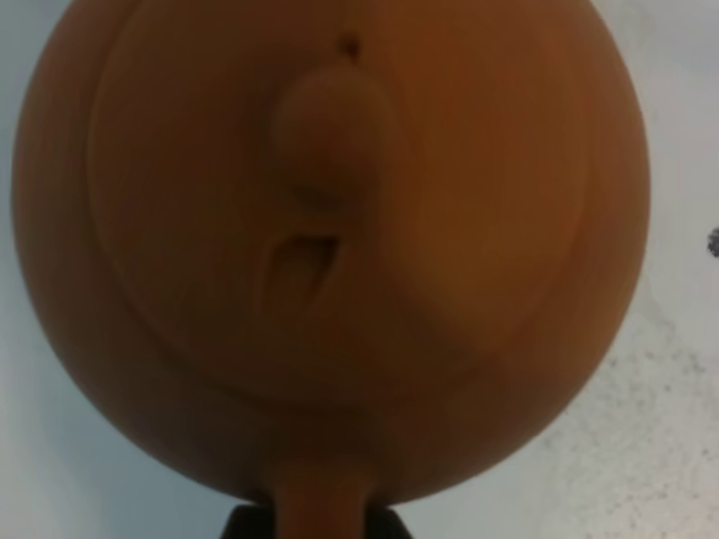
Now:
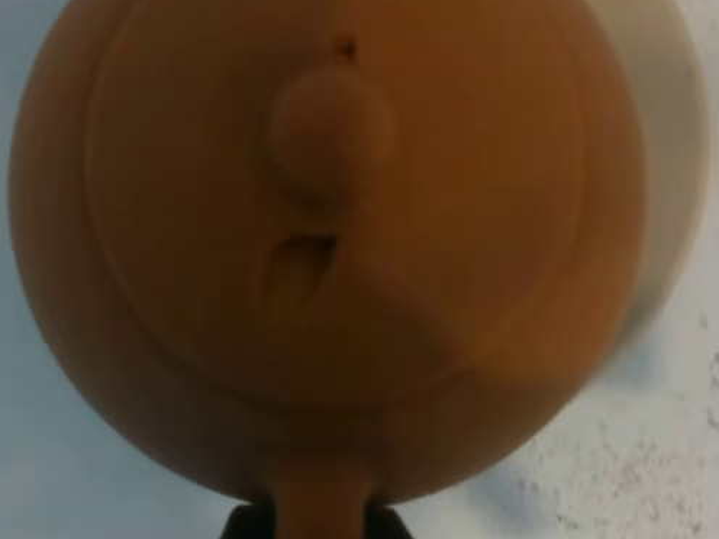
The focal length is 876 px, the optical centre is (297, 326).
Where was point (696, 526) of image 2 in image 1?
[613, 362]
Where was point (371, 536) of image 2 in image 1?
on the gripper
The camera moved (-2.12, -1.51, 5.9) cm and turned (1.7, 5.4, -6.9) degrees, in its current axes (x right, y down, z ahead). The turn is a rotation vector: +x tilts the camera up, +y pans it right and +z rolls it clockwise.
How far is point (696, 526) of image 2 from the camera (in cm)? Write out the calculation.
Match in image 1: (613, 362)
Lens distortion: small
Corrected for the turn = (613, 362) rotated by (-1.7, -5.4, 6.9) degrees = (515, 419)
Parallax in x = 515 - 696 = -181 px
Pixels from centre = 515 - 297 = 218 px
Depth = (focal length * move right - pixels from centre * move ahead) / parallax = (876 * (-2.12) - 218 * 5.9) / (-181) = (-1857.12 - 1286.2) / (-181) = -3143.32 / (-181) = 17.4 cm
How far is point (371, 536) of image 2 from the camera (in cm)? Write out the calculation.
Match in image 1: it moves with the camera, so can't triangulate
Depth: about 10.8 cm
